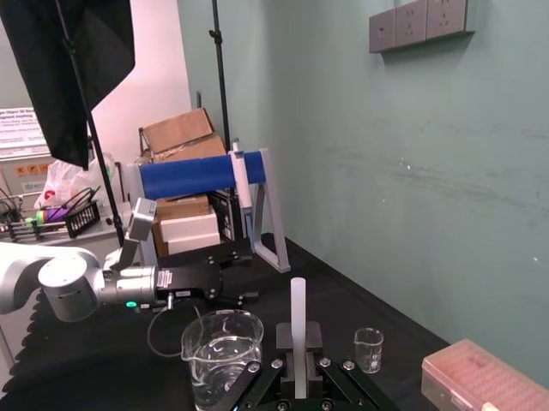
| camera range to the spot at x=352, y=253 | 1.2 m |
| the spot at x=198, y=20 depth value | 2.1 m |
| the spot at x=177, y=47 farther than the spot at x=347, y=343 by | 2.0 m |
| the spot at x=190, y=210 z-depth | 1.9 m |
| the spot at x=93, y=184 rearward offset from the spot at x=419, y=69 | 0.6 m |
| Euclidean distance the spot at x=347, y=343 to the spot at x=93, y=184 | 1.3 m |
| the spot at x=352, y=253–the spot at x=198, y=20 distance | 1.8 m |
